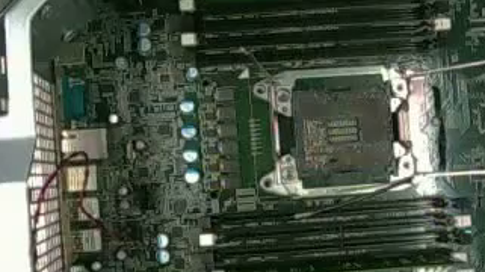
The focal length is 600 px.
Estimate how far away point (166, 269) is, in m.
0.355
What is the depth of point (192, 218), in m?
0.356
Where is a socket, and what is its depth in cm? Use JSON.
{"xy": [336, 123], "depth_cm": 35.8}
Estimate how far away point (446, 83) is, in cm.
36.2
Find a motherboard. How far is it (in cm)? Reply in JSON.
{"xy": [162, 171], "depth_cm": 35.7}
